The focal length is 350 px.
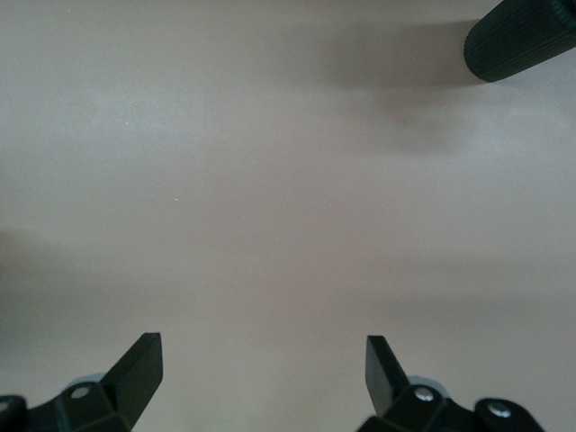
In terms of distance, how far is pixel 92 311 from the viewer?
0.61m

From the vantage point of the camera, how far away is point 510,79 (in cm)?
53.9

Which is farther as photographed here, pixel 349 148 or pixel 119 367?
pixel 349 148

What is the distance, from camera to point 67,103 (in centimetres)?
55.8

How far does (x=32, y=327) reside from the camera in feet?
2.02

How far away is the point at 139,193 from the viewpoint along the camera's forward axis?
576 mm

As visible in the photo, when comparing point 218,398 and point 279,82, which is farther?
point 218,398

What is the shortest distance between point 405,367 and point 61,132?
70.5 cm

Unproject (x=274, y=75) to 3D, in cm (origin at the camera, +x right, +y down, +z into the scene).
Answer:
(-2.6, -22.3, 54.5)

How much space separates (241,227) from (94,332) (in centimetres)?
32.8

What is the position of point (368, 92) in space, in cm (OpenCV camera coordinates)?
(12.3, -19.7, 54.5)

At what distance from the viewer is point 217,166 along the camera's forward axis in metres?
0.57

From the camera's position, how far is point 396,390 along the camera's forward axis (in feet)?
0.37

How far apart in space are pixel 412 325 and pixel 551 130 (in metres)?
0.39

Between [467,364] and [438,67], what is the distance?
19.80 inches

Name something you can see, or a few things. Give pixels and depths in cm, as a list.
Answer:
- black ribbed cylinder [522,40]: 40.7 cm

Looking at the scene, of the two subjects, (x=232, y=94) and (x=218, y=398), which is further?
(x=218, y=398)

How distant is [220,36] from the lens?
0.54 meters
